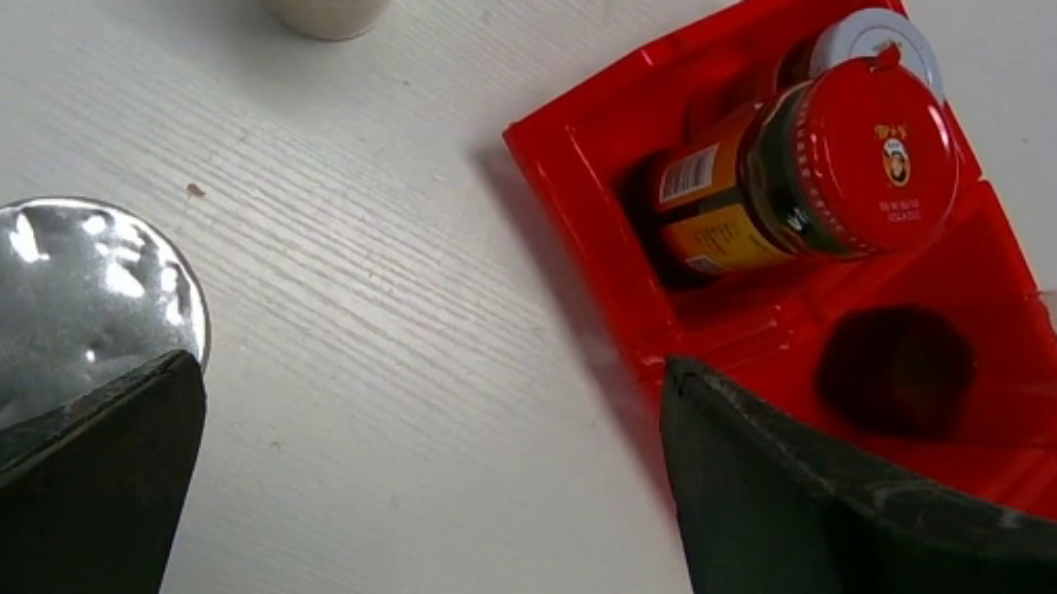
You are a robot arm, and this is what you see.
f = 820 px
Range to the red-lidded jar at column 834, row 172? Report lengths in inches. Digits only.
10.1

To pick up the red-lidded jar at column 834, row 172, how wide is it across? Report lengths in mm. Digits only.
55

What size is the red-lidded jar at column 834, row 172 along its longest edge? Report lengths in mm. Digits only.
110

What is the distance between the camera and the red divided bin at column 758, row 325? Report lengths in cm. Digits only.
32.0

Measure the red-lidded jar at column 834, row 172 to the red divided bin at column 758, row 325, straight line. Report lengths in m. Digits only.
0.082

